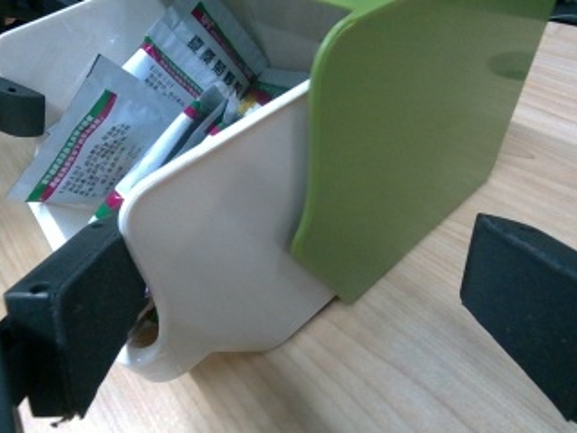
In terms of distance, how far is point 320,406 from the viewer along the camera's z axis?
15.4 cm

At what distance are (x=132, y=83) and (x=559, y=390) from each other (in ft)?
0.558

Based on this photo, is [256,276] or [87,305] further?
[256,276]

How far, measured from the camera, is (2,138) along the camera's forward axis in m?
0.320

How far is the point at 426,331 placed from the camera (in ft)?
0.563

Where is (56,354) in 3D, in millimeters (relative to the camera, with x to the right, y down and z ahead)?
(-36, 22, 59)

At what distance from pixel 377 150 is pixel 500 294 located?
5.7cm

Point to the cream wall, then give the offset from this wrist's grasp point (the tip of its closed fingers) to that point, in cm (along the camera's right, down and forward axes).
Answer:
[226,244], offset (-1.7, 0.0, -1.8)

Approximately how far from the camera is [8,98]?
154 millimetres

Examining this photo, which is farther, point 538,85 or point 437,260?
point 538,85

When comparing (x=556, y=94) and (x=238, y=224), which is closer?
(x=238, y=224)

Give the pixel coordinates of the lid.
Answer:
(413,127)

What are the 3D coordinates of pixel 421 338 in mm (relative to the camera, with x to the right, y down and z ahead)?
(56, 52, 170)

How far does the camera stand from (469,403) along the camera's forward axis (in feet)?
0.495

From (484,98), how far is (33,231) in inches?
10.12

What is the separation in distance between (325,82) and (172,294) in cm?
6.2

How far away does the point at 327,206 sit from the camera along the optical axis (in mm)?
121

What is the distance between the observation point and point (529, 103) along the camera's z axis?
27.9cm

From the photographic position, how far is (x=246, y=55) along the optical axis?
186mm
